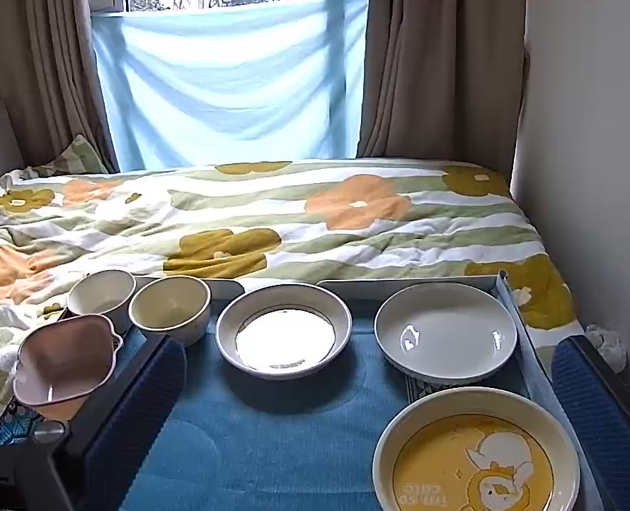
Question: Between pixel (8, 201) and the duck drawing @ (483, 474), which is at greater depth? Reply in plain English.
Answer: pixel (8, 201)

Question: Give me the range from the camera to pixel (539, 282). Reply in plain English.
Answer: I'd say 843 millimetres.

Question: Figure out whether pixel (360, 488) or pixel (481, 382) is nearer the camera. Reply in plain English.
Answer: Pixel (360, 488), it seems.

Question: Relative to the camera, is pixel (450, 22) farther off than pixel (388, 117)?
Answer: no

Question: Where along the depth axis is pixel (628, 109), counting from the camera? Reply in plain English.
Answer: 744 millimetres.

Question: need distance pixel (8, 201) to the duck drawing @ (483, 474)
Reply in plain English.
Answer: 1568 millimetres

